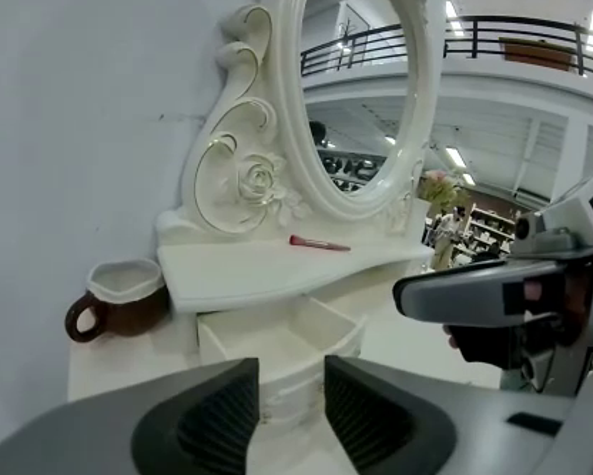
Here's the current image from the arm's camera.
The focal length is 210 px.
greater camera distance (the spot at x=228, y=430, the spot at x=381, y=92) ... The spot at x=381, y=92
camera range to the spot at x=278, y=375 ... 13.2 centimetres
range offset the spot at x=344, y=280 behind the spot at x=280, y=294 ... 28.0 centimetres
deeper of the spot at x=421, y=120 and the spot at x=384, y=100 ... The spot at x=384, y=100
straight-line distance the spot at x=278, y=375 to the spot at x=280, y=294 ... 9.1 centimetres
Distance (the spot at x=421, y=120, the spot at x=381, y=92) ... 306.1 centimetres
